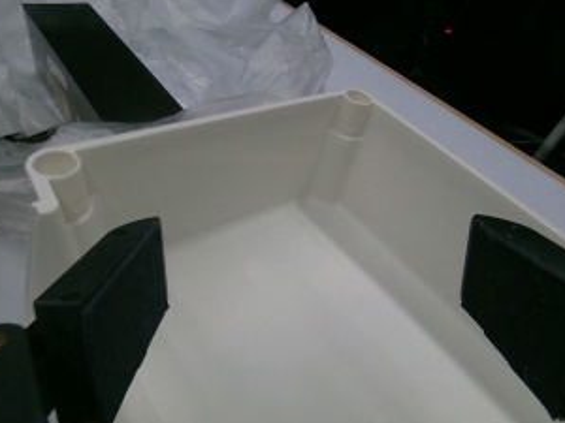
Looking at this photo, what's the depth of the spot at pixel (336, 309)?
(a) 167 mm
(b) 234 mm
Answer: b
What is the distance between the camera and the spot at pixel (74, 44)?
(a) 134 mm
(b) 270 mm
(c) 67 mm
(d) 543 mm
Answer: b
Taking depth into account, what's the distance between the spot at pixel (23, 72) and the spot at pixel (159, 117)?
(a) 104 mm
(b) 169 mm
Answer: b
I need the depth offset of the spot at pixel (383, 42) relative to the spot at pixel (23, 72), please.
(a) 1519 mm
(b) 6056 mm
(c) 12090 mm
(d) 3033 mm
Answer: a
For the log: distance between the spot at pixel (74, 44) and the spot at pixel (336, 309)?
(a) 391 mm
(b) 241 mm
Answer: b
